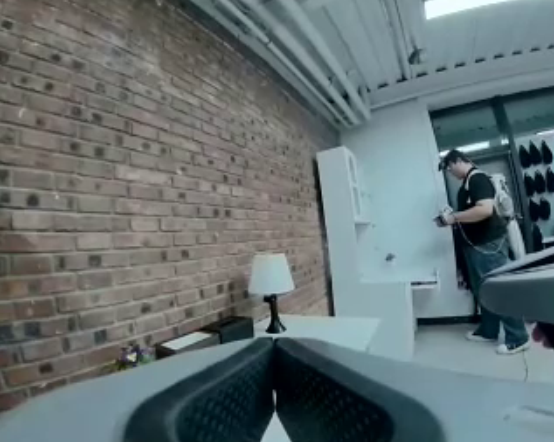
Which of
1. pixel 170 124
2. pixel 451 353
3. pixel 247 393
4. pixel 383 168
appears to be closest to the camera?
pixel 247 393

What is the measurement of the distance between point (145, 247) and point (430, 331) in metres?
3.118

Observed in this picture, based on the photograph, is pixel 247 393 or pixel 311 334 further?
pixel 311 334

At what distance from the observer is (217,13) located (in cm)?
137.5

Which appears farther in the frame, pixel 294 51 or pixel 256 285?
pixel 294 51

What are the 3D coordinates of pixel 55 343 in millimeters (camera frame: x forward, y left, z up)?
(580, 623, -349)

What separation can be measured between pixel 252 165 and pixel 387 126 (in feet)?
8.007

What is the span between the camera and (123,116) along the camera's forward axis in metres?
0.855

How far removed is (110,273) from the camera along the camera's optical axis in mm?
768

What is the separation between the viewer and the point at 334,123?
10.720 ft

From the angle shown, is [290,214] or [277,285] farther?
[290,214]

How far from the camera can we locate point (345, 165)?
7.330ft

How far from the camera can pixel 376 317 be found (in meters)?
2.069

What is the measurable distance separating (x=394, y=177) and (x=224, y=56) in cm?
248.9

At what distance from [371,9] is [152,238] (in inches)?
93.74

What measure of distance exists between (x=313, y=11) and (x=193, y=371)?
2.445 metres

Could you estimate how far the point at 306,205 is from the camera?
84.78 inches

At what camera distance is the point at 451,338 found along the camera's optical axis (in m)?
2.393

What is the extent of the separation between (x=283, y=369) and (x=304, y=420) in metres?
0.021

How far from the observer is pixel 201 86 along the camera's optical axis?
1.238m

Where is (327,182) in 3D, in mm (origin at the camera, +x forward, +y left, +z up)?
(2297, -447, 339)

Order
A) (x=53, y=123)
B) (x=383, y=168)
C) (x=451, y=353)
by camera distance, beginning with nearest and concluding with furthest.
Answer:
(x=53, y=123) < (x=451, y=353) < (x=383, y=168)

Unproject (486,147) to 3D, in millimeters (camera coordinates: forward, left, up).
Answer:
(2901, -2762, 953)
